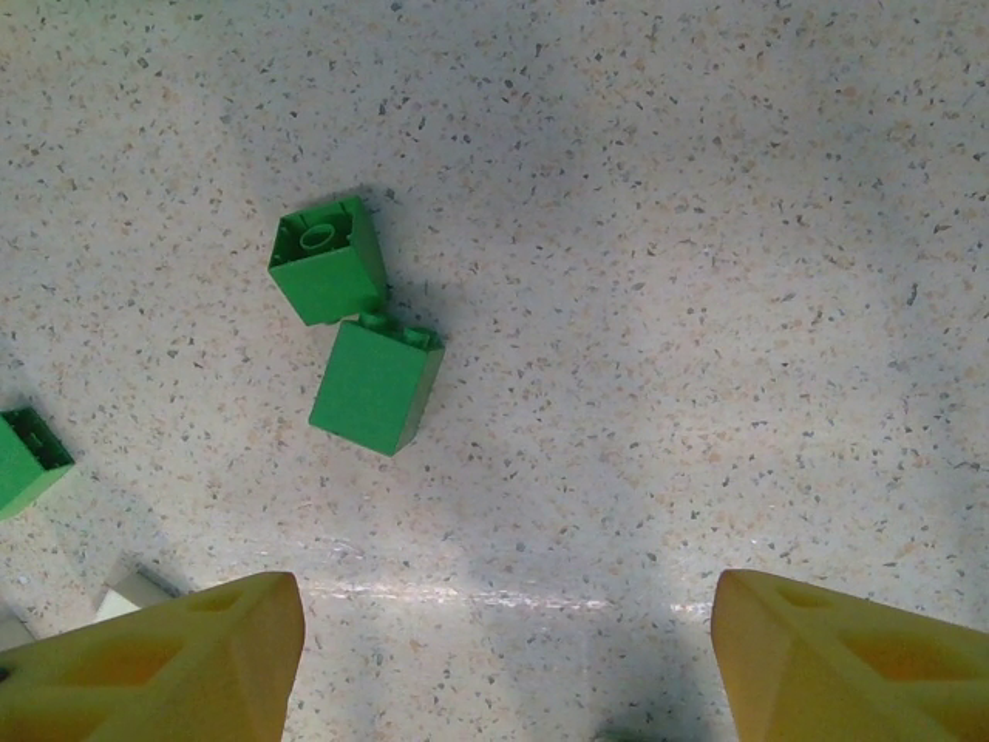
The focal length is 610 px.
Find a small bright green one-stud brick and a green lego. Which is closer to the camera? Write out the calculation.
Small bright green one-stud brick: pixel (36, 459), depth ≈ 24.1 cm
Green lego: pixel (328, 266), depth ≈ 20.5 cm
Comparison: 20.5 < 24.1
Closer to the camera: green lego
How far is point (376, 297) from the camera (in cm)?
21.7
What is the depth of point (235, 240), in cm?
23.7
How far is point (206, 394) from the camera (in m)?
0.24
